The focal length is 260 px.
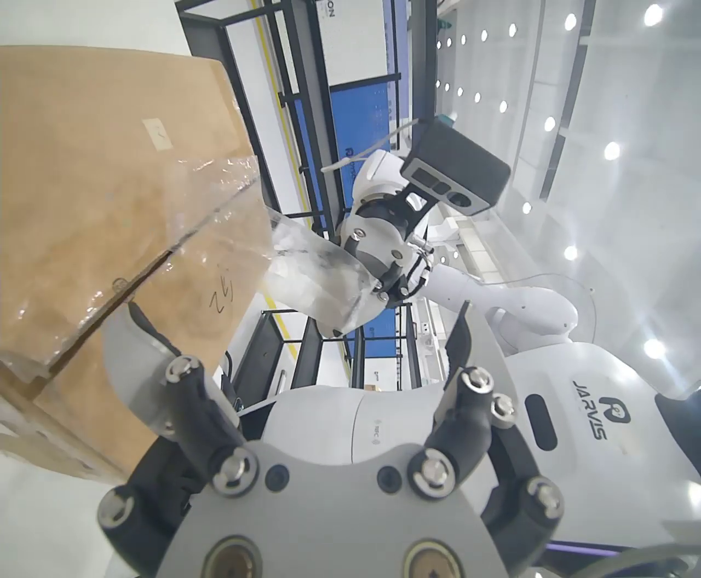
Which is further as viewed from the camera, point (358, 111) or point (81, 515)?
point (358, 111)

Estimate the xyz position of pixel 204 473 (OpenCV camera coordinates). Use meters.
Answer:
(-0.031, 0.043, 0.060)

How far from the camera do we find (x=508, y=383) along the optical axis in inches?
3.38

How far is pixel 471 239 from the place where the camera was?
4.81 meters

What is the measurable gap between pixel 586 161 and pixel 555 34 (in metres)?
1.72

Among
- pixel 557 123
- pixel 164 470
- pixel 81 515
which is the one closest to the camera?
pixel 164 470

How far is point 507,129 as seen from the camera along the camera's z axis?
396.0 cm

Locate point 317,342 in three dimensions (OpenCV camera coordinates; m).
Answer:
(-0.130, 0.368, 1.968)

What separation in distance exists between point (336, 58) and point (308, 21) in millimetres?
1952

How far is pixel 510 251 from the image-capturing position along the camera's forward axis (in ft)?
14.60

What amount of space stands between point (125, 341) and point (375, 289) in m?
0.15

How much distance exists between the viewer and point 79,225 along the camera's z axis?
120 millimetres

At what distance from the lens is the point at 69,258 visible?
0.378 ft

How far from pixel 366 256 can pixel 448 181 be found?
0.08m

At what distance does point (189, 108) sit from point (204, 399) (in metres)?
0.24

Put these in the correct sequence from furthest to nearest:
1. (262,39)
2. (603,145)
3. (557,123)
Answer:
1. (557,123)
2. (603,145)
3. (262,39)

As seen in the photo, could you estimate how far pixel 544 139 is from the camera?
12.068 ft

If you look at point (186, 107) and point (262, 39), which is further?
point (262, 39)

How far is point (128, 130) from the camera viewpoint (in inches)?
5.96

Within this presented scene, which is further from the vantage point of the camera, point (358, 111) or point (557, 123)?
point (557, 123)

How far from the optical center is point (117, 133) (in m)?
0.14

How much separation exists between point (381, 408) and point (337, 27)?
297.3 cm

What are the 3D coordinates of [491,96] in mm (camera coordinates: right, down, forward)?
(2450, -3091, 3898)
